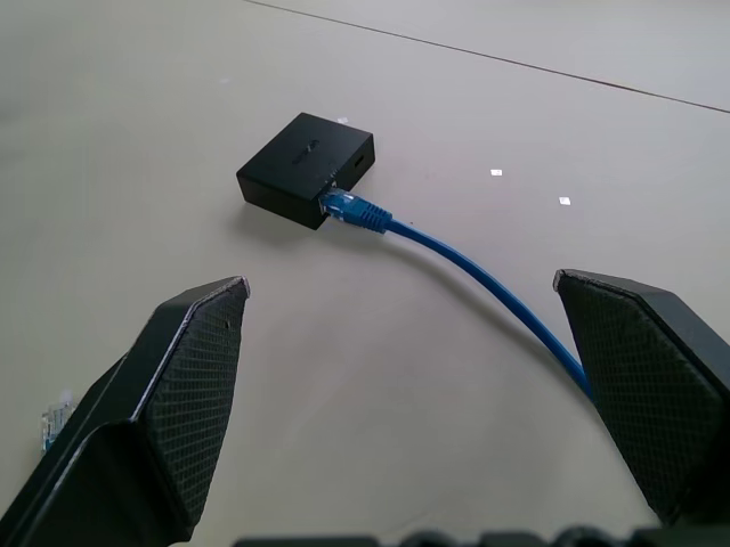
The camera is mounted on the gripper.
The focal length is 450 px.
is the camera less than 100 mm away from the surface at (716, 119)
Write 1 for yes and 0 for no.
0
What depth does the camera see the surface at (123, 382) at in mm?
62
The surface at (600, 286) and the surface at (672, 105): which is further from the camera?
surface at (672, 105)
From where this photo was taken, how far away is the surface at (383, 307) in mm?
171
Tell me the distance from the viewpoint to the surface at (587, 91). Use mm.
243
What's the depth of the surface at (443, 377) in this frame in mm?
151
